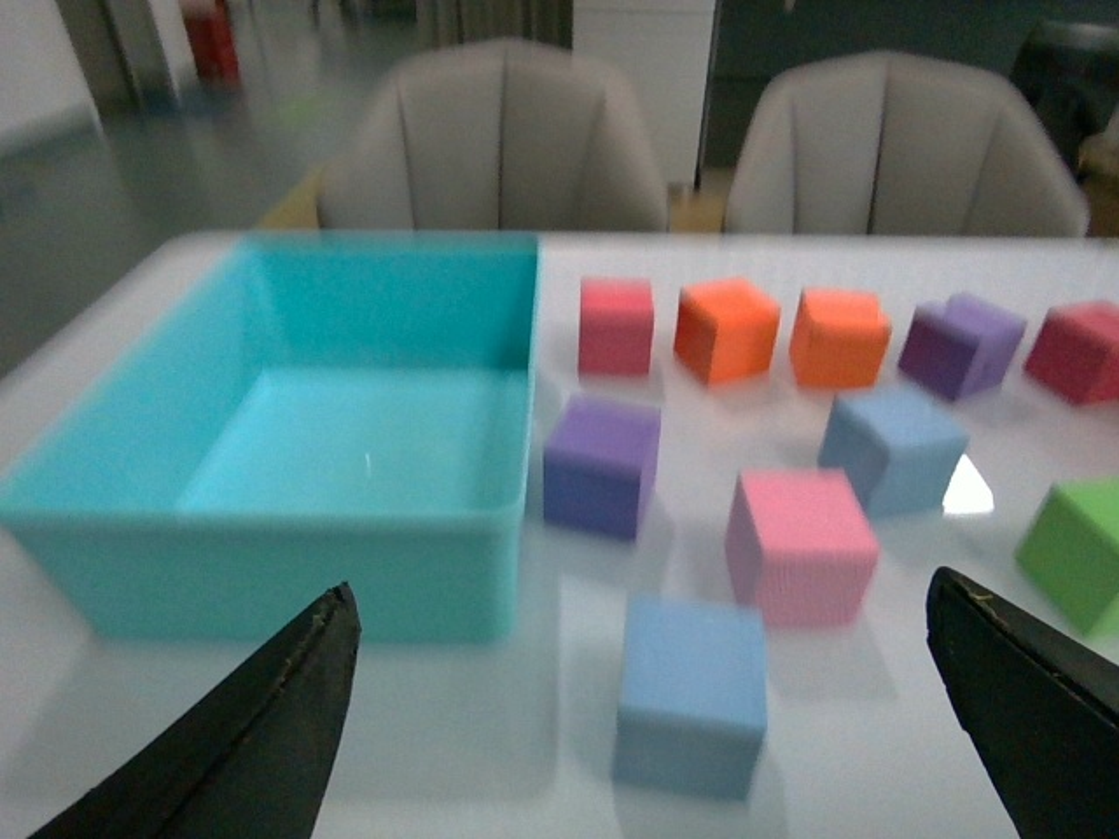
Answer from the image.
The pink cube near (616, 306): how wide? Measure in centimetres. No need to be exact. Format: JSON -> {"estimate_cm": 6}
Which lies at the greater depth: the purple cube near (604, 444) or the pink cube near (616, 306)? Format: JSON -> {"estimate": "pink cube"}
